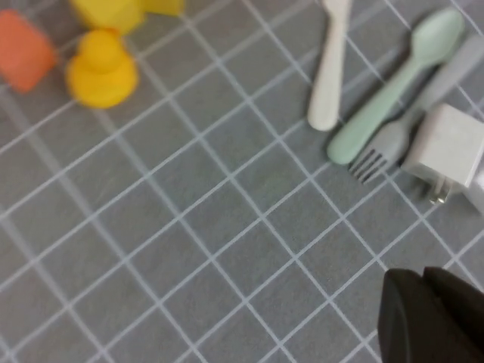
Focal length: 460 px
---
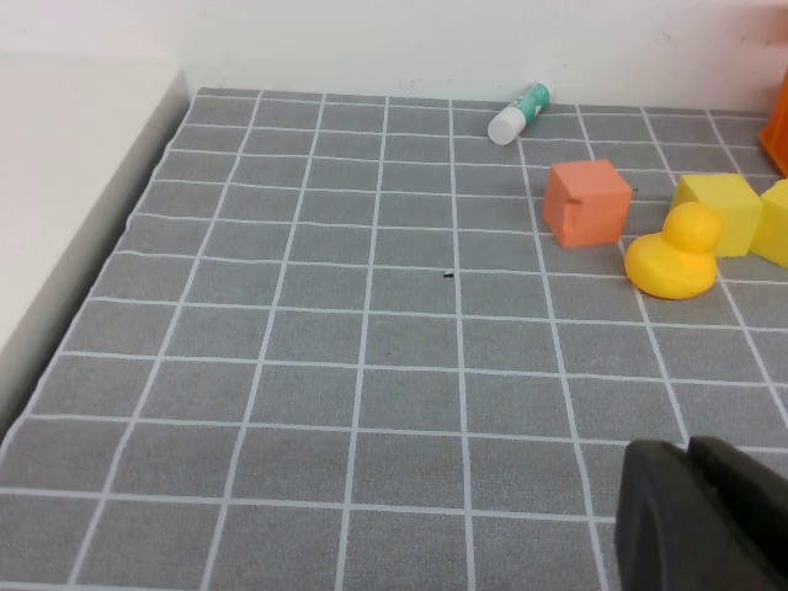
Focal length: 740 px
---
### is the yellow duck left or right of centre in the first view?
left

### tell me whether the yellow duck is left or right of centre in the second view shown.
right

